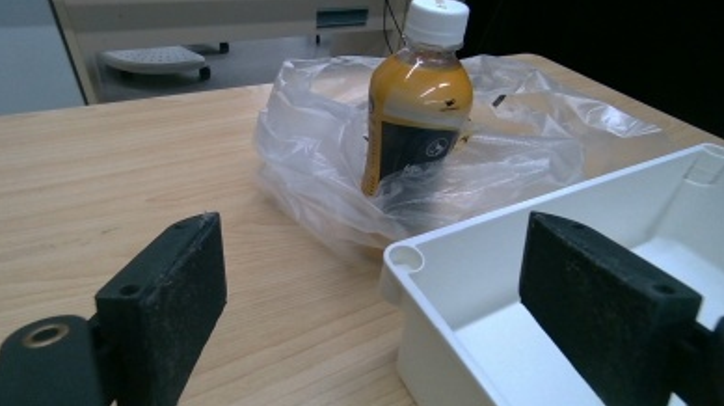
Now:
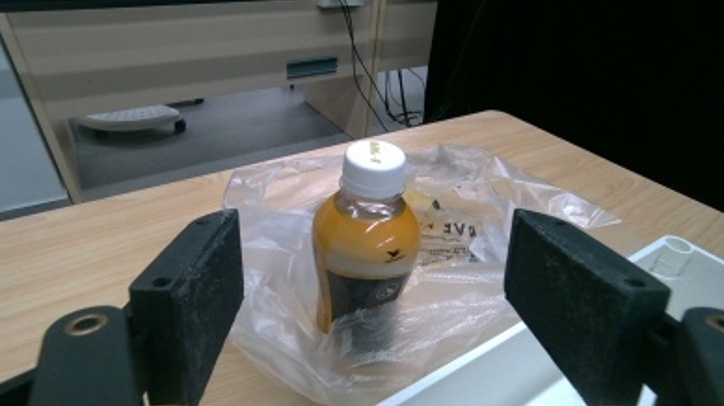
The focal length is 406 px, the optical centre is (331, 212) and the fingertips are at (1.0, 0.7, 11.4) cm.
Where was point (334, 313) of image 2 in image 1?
[382, 173]
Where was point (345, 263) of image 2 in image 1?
[402, 111]
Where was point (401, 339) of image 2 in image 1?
[448, 187]
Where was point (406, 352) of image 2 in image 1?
[453, 196]
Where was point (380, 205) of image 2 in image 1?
[440, 54]
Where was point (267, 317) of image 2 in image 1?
[321, 167]
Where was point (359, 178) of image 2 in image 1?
[424, 22]
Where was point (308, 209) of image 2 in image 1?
[351, 106]
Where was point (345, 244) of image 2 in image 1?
[404, 91]
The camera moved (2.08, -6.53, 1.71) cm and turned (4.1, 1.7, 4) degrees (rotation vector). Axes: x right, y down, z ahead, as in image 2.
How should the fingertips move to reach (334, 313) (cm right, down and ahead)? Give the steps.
Same point in image 1: (382, 173)
Lens distortion: small
With the camera's turn undone = (382, 173) rotated by (-4.1, -1.7, -4) degrees = (368, 199)
Parallax in y = 199 - 313 = -114 px
Pixels from centre = 199 - 212 = -13 px
Depth = (focal length * move down - pixels from centre * move ahead) / parallax = (406 * (-6.53) - (-13) * 1.71) / (-114) = (-2651.18 - (-22.23)) / (-114) = -2628.95 / (-114) = 23.1 cm
Right of the camera = (x - centre x) * depth / focal length = (334 - 331) * 23.1 / 406 = 0.2 cm
Down from the camera = (y - centre y) * depth / focal length = (313 - 212) * 23.1 / 406 = 5.7 cm
From the fingertips = (right, down, depth) - fingertips = (0.2, 5.7, 23.1) - (1.0, 0.7, 11.4) = (-0.8, 5.0, 11.7) cm
Between the fingers? no
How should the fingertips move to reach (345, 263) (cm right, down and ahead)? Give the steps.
Same point in image 1: (402, 111)
Lens distortion: small
With the camera's turn undone = (402, 111) rotated by (-4.1, -1.7, -4) degrees = (383, 138)
Parallax in y = 138 - 263 = -125 px
Pixels from centre = 138 - 212 = -74 px
Depth = (focal length * move down - pixels from centre * move ahead) / parallax = (406 * (-6.53) - (-74) * 1.71) / (-125) = (-2651.18 - (-126.54)) / (-125) = -2524.64 / (-125) = 20.2 cm
Right of the camera = (x - centre x) * depth / focal length = (345 - 331) * 20.2 / 406 = 0.7 cm
Down from the camera = (y - centre y) * depth / focal length = (263 - 212) * 20.2 / 406 = 2.5 cm
From the fingertips = (right, down, depth) - fingertips = (0.7, 2.5, 20.2) - (1.0, 0.7, 11.4) = (-0.3, 1.8, 8.8) cm
Between the fingers? no
